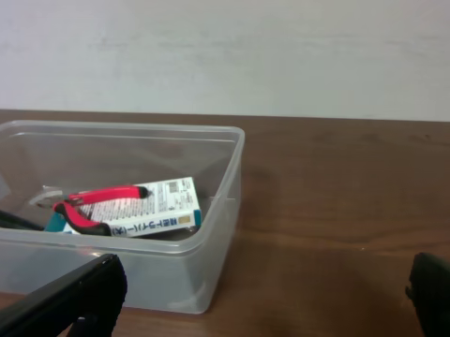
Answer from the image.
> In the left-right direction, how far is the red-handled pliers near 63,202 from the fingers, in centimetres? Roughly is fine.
21 centimetres left or so.
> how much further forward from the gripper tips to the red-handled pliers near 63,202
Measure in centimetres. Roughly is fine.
19 centimetres in the pointing direction.
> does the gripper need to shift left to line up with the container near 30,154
yep
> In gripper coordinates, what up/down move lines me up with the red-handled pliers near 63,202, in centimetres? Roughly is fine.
The gripper should go 9 centimetres down.
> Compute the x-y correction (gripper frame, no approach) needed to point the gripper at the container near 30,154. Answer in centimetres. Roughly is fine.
You'd move 31 centimetres left and 8 centimetres down.
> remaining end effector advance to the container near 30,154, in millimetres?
292 millimetres or so.
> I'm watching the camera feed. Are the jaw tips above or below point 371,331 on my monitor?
In the image, the jaw tips are above point 371,331.
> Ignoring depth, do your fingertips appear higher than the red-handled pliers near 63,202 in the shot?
Nope.
